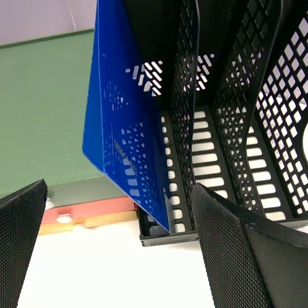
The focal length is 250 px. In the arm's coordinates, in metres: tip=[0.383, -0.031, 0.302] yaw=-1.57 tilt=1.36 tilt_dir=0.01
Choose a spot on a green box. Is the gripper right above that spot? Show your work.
Green box: pixel (20, 122)
Going straight down, the gripper lands at: (139, 249)
Gap right in the image ≈ -0.116 m
Gap up in the image ≈ 0.100 m
Image right, in the arm's axes = (cos(yaw), sin(yaw)) = (cos(-1.57), sin(-1.57)) = (0.001, -1.000)
Image up, in the arm's axes = (-sin(yaw), cos(yaw)) = (1.000, 0.001)
Move = gap right · image right + gap up · image up = -0.116 · (0.001, -1.000) + 0.100 · (1.000, 0.001) = (0.100, 0.116) m
Goal = tip + move = (0.383, -0.031) + (0.100, 0.116) = (0.483, 0.085) m
Length of the move = √(0.100² + 0.116²) = 0.153 m
Lined up (within 0.02 m)? 0.153 ≥ 0.02, so no
